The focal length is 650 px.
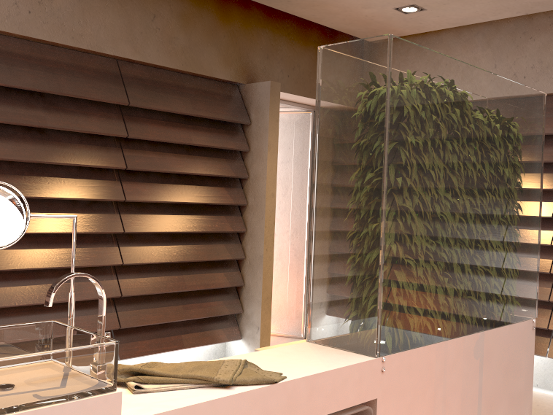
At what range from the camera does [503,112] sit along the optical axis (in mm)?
3043

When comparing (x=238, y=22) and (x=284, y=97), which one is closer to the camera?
(x=238, y=22)

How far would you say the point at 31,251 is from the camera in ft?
11.5

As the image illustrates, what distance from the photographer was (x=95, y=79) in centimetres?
377

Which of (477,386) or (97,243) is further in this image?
(97,243)

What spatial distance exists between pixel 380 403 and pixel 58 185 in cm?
216

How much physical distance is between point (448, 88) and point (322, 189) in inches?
27.1

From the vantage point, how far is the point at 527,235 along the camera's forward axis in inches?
129

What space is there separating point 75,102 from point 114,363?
95.9 inches

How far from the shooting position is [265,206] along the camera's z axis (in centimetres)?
444

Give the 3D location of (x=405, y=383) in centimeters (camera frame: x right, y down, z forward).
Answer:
(51, 69, 253)

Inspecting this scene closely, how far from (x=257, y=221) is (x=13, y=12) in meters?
1.98

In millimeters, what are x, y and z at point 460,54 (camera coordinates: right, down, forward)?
(1412, -1175, 4910)

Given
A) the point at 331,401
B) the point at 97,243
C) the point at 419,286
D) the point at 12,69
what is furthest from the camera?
the point at 97,243

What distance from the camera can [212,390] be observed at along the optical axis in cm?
192

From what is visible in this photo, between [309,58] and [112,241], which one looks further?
[309,58]

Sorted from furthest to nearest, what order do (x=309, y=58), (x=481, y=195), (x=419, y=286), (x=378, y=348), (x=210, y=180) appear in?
1. (x=309, y=58)
2. (x=210, y=180)
3. (x=481, y=195)
4. (x=419, y=286)
5. (x=378, y=348)

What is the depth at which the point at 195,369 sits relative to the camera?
2.01 m

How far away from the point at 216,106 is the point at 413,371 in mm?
2453

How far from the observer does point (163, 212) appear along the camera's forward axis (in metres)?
4.13

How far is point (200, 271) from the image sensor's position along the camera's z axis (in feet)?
14.3

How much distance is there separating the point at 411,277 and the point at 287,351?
22.2 inches

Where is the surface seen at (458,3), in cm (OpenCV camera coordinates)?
(117, -132, 413)
